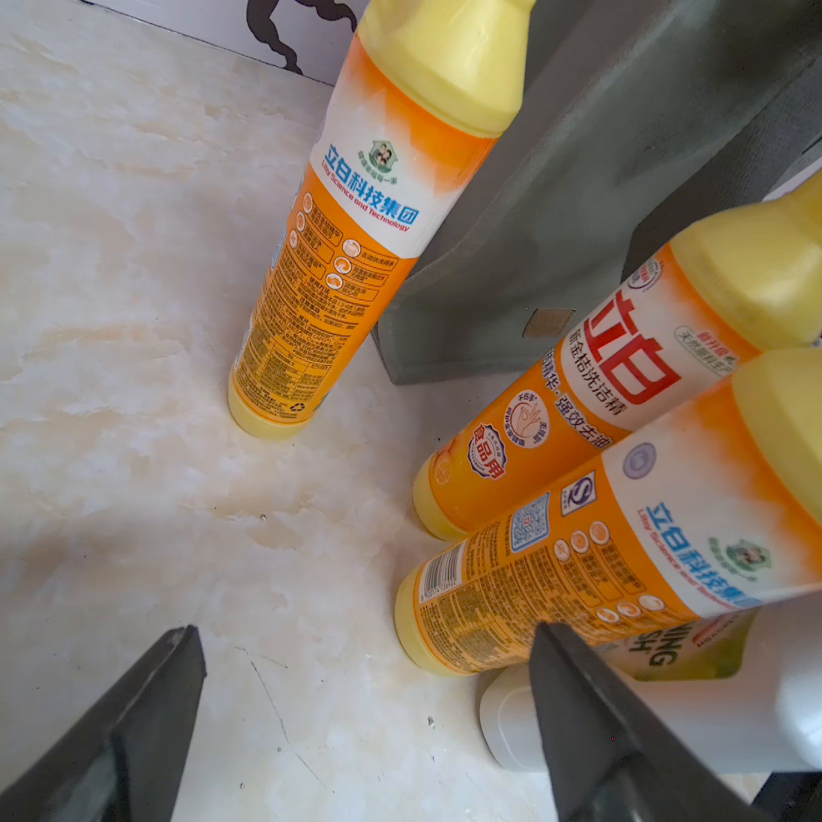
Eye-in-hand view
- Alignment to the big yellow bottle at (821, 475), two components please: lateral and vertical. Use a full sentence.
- Along its own axes, the gripper should go toward the big yellow bottle at (821, 475) by 3.9 in to the right and 1.1 in up.
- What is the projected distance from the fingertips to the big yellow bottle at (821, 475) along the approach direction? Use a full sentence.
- Ignoring sideways offset, the big yellow bottle at (821, 475) is ahead of the fingertips along the approach axis by 0.7 in.
